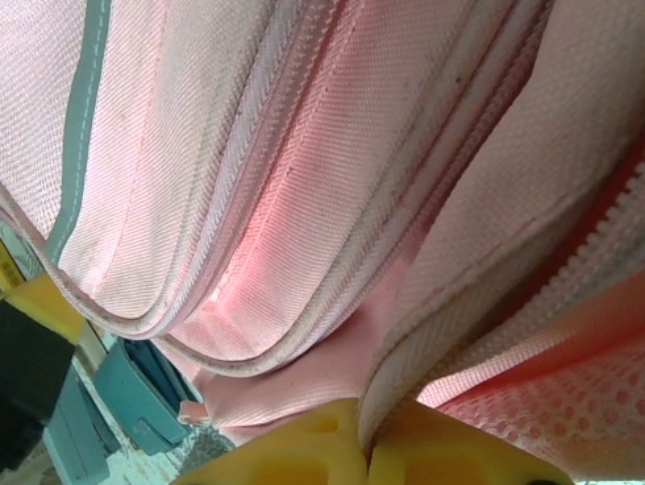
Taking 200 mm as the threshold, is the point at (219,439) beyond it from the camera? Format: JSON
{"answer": true}
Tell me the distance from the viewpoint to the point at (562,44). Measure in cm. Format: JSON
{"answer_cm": 5.9}
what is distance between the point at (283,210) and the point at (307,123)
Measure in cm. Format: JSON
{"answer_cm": 2.2}
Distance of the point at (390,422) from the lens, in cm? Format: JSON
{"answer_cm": 7.9}
